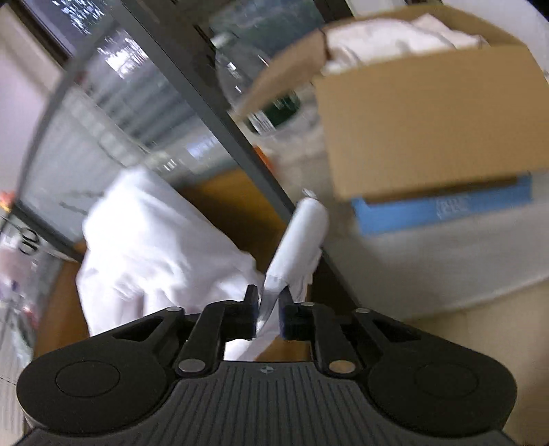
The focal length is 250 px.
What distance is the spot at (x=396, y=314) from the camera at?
673 millimeters.
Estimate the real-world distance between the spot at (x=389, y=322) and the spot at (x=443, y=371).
35 millimeters.
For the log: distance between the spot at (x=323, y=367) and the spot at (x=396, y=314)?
753 millimeters.
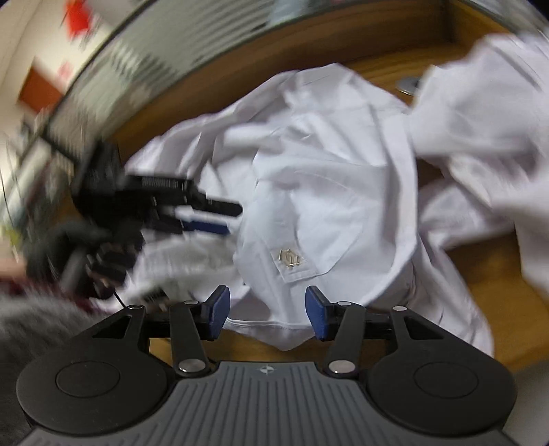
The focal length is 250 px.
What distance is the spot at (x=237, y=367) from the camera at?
61 millimeters.
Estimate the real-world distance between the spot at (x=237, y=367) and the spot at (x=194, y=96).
725 millimeters.
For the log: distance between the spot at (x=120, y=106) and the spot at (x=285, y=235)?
732 millimeters.
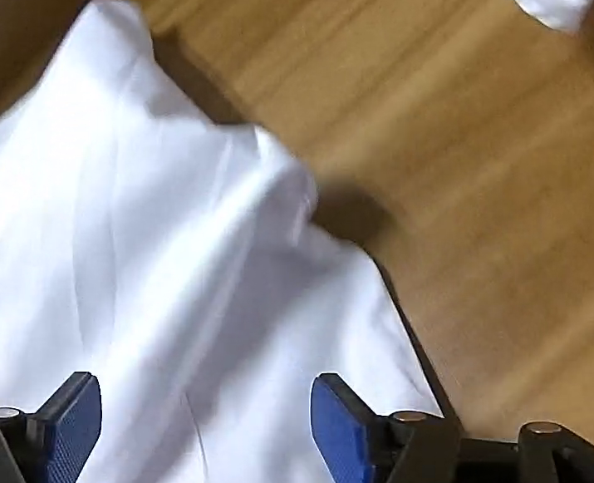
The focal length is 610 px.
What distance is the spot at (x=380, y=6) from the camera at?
332 millimeters.
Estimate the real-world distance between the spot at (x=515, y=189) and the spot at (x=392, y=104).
79 millimeters.
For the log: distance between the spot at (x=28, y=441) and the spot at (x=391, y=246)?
193 millimeters.
